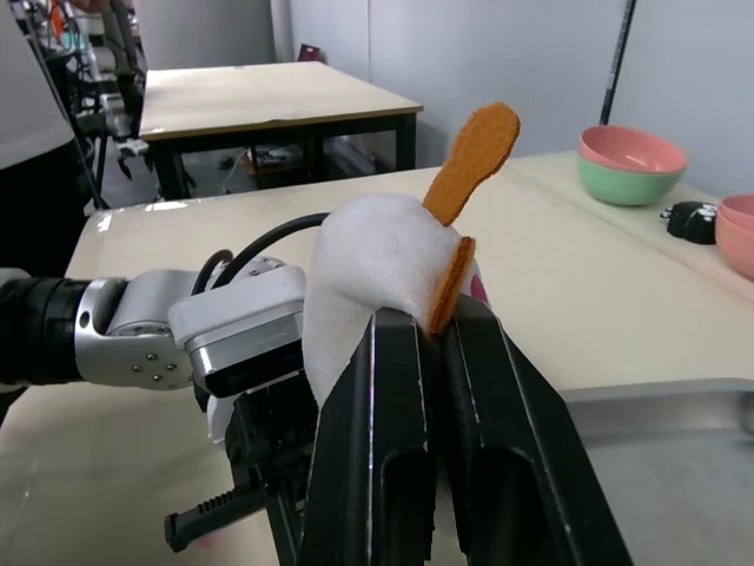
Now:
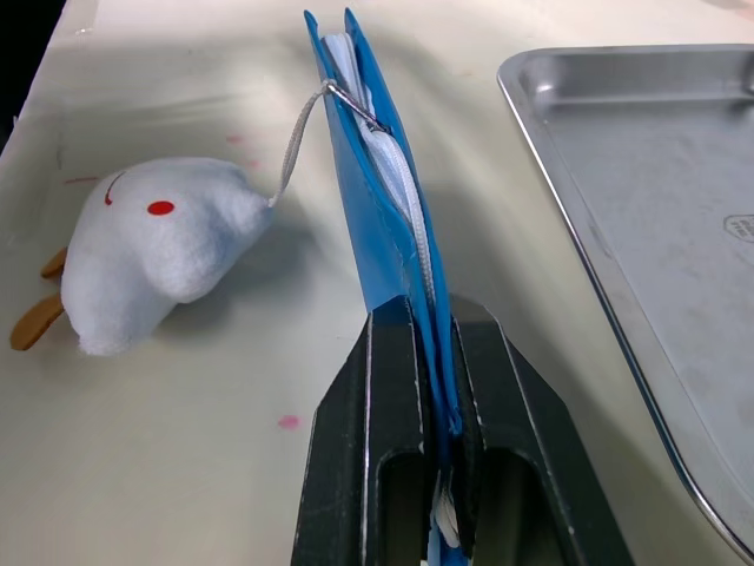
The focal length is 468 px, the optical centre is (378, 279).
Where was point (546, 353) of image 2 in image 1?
out of view
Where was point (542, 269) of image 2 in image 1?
out of view
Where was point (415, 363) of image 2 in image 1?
on the gripper
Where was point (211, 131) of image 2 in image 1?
hidden
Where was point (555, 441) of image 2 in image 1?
on the gripper
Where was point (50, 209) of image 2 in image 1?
out of view
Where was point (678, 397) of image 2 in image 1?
out of view
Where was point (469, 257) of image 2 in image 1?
out of view
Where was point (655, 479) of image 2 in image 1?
out of view
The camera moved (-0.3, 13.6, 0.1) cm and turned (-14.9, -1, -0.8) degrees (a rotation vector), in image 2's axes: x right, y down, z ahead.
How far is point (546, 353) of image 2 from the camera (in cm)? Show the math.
Same point in image 1: out of view, so can't triangulate
Depth by eye ~ 15.3 cm
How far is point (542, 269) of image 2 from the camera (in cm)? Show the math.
Same point in image 1: out of view, so can't triangulate
Depth by eye ~ 17.9 cm
